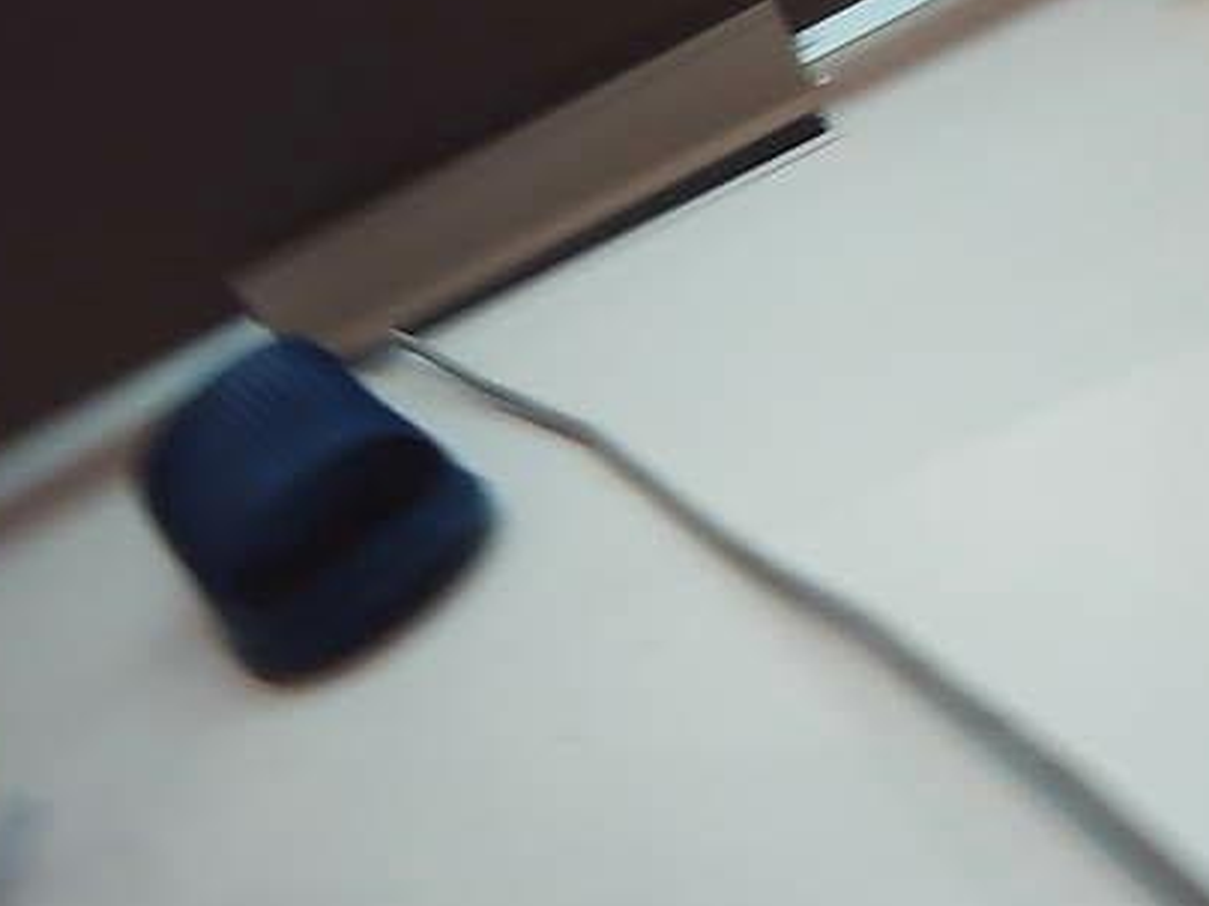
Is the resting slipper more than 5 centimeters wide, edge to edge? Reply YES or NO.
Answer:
YES
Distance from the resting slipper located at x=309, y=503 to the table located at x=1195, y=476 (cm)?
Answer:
33.3 centimeters
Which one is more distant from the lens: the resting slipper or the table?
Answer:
The resting slipper
